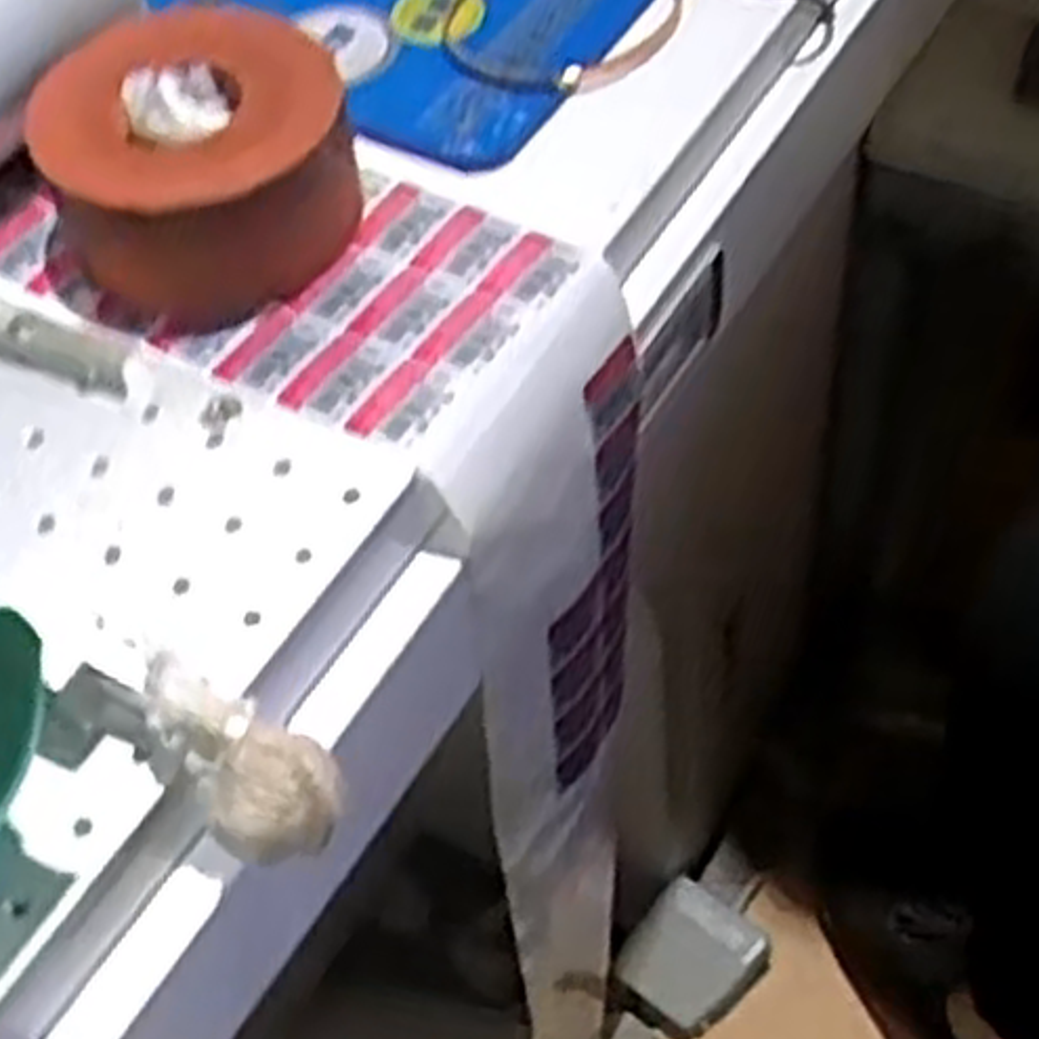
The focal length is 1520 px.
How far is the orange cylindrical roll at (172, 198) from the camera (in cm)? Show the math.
Endpoints: (30, 162), (357, 162)
Physical size: about 10.5 cm
Size in the image = 357 - 30 = 327 px
Distance from the camera = focal length * physical size / size in the image = 1520 * 10.5 / 327 = 48.8 cm
